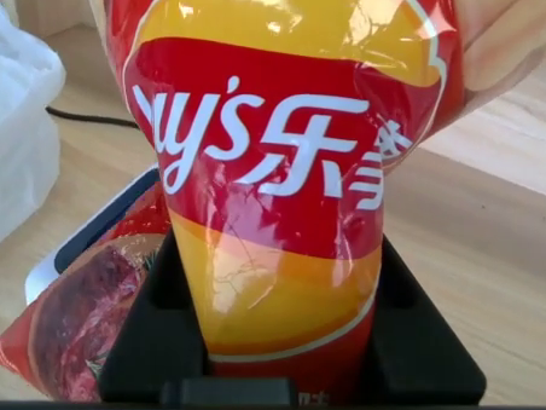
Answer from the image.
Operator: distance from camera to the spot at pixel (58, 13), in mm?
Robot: 473 millimetres.
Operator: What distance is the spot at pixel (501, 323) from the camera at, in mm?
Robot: 327 millimetres.
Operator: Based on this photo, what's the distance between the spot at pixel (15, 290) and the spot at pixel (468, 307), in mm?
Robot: 332 millimetres.
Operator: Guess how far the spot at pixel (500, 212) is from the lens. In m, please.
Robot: 0.442 metres.
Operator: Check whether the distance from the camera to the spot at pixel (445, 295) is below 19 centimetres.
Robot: No.
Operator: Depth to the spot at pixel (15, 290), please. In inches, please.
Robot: 9.1 inches.
